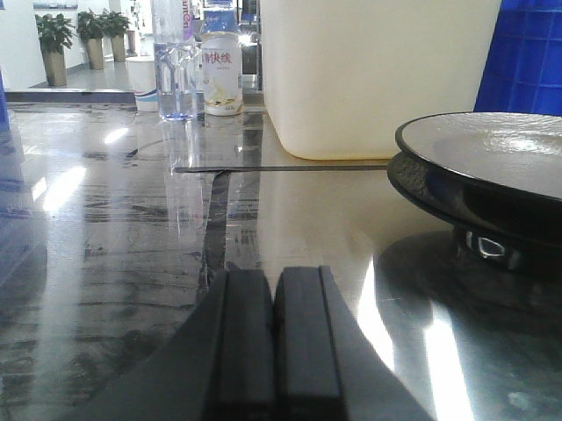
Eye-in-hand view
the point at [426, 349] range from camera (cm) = 22
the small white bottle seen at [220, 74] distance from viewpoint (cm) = 68
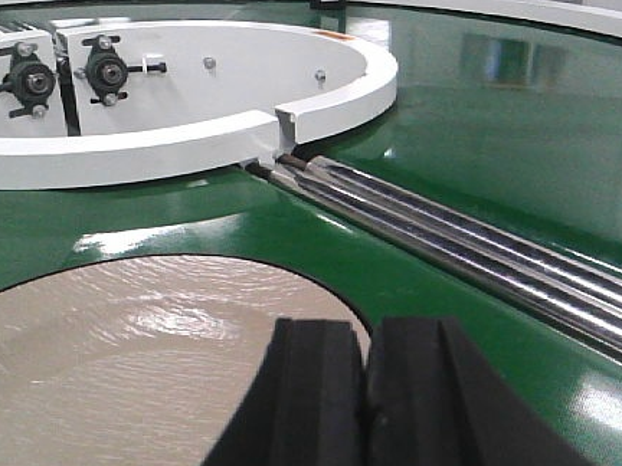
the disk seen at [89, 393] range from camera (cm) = 35
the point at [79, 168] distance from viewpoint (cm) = 61
